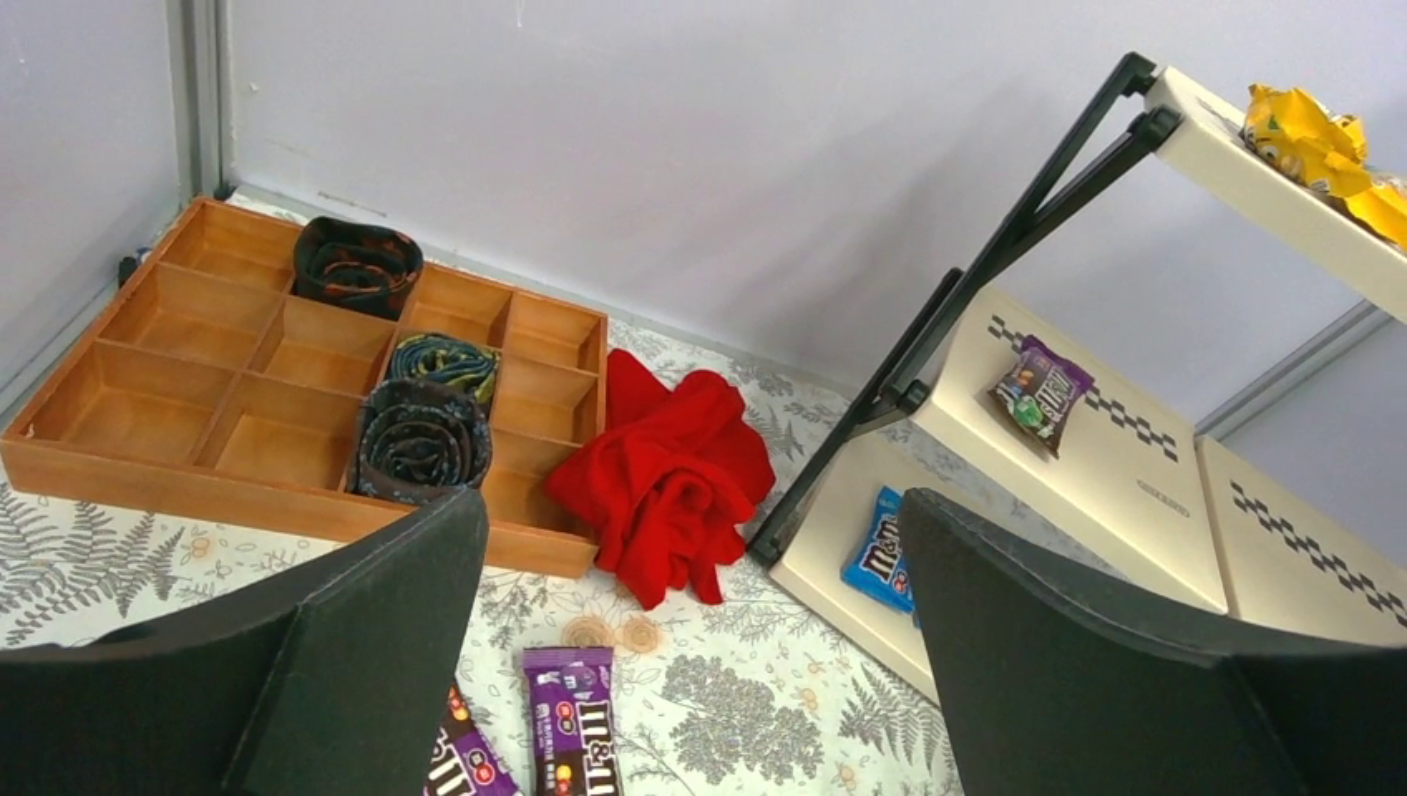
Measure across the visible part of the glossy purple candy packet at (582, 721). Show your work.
True size ≈ 5.1 cm
Edges: (532, 725), (613, 719)
Apparent size = sqrt((613 - 532)^2 + (725 - 719)^2) = 81 px
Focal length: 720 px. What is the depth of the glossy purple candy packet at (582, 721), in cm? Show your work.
Distance = focal length * true size / apparent size = 720 * 5.1 / 81 = 45.3 cm
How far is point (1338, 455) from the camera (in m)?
0.813
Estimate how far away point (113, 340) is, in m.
0.457
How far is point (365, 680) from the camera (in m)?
0.094
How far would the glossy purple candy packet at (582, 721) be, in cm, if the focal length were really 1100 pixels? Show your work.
Distance = focal length * true size / apparent size = 1100 * 5.1 / 81 = 69.3 cm
